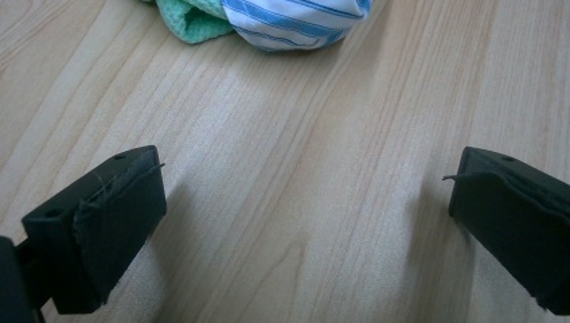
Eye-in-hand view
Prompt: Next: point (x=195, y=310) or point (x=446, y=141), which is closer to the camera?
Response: Point (x=195, y=310).

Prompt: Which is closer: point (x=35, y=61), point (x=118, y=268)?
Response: Point (x=118, y=268).

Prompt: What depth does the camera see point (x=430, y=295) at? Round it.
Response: Around 9 cm.

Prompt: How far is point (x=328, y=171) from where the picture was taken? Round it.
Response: Around 10 cm.

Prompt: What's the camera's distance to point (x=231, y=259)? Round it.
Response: Around 9 cm.

